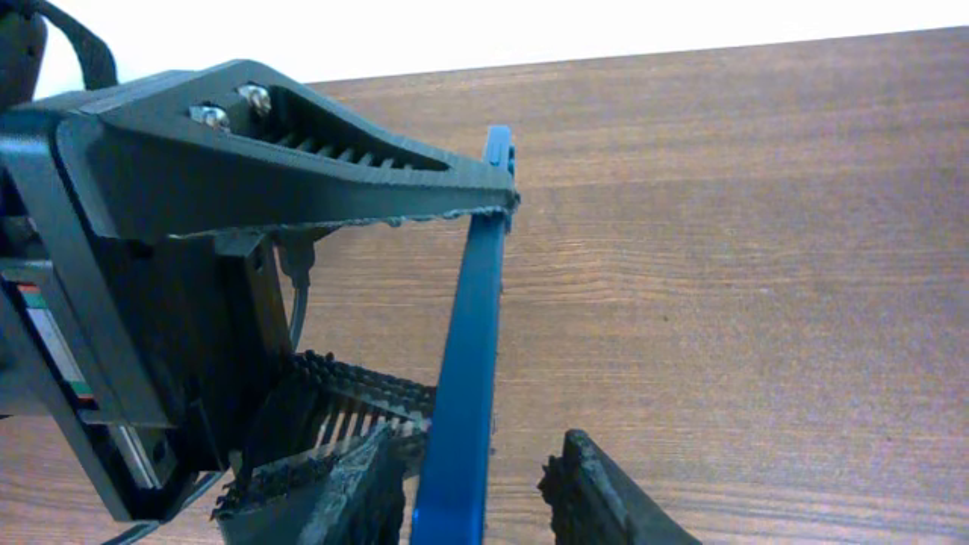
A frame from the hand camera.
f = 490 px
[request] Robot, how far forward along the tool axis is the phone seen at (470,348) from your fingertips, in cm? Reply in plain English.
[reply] Projected onto the approach axis, the distance from the fingertips to the phone seen at (470,348) comes to 0.7 cm.
